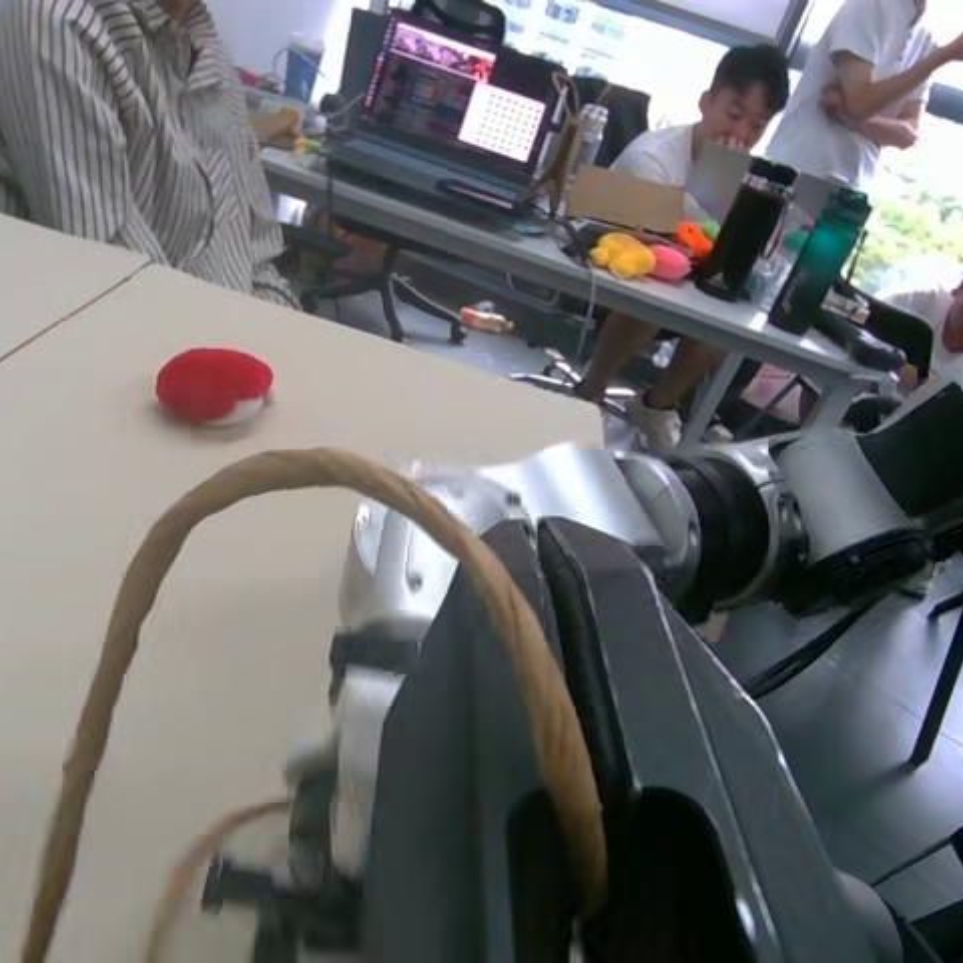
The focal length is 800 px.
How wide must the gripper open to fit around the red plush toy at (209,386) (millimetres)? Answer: about 67 millimetres
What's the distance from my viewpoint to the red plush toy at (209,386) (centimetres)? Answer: about 47.5 centimetres
